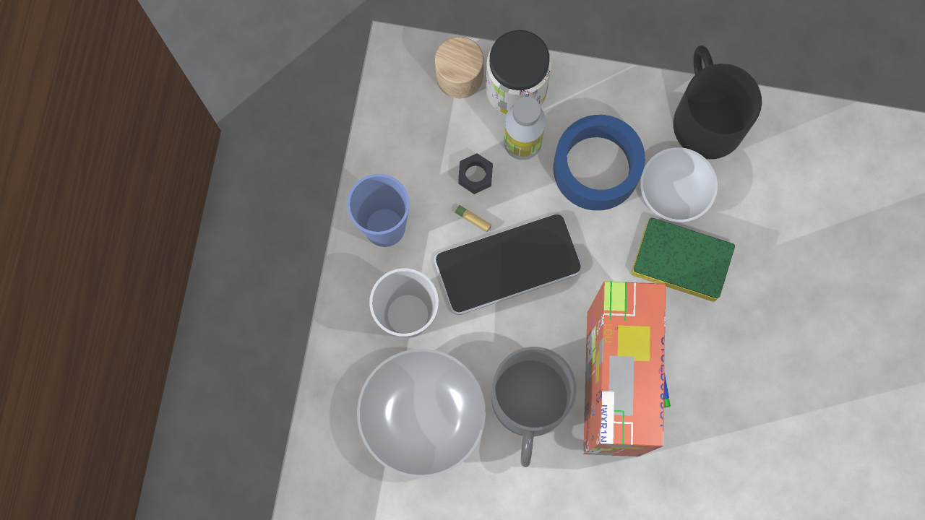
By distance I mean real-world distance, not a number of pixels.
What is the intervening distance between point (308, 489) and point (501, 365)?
269mm

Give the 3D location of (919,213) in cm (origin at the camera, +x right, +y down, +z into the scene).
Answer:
(53.1, -5.4, 155.1)

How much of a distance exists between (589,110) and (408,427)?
43.0cm

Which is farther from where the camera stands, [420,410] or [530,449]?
[420,410]

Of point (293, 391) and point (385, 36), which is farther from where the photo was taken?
point (293, 391)

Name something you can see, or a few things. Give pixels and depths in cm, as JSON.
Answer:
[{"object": "nut", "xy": [479, 162], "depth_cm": 155.0}]

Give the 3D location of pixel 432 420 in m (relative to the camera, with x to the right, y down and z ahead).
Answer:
(-0.034, 0.181, 1.505)

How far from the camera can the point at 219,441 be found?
2178mm

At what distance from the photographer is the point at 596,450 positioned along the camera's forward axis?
1.41 metres

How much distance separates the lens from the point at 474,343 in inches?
60.07

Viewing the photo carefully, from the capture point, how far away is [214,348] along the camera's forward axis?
86.94 inches

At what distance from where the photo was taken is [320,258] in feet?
7.34

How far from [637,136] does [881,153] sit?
0.971ft

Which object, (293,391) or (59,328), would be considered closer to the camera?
(59,328)

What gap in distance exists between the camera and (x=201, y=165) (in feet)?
7.17

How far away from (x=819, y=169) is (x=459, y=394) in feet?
1.64

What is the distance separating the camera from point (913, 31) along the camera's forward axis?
90.81 inches

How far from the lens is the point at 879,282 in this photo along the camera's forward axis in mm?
1536
